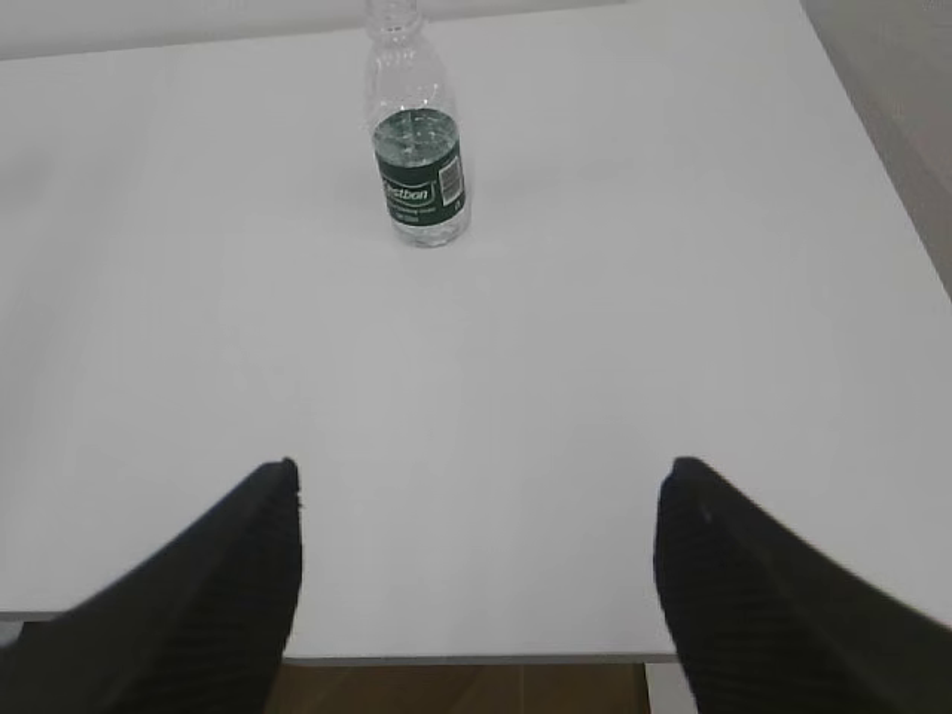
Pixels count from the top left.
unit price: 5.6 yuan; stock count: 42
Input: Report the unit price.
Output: 5.6 yuan
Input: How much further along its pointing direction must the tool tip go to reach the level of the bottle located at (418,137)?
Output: 36.5 cm
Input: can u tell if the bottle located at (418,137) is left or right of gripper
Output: left
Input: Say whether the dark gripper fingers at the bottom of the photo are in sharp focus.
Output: No, they're blurry.
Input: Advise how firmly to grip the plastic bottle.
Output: Gently, so it isn't crushed.
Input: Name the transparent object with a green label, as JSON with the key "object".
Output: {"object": "bottle"}
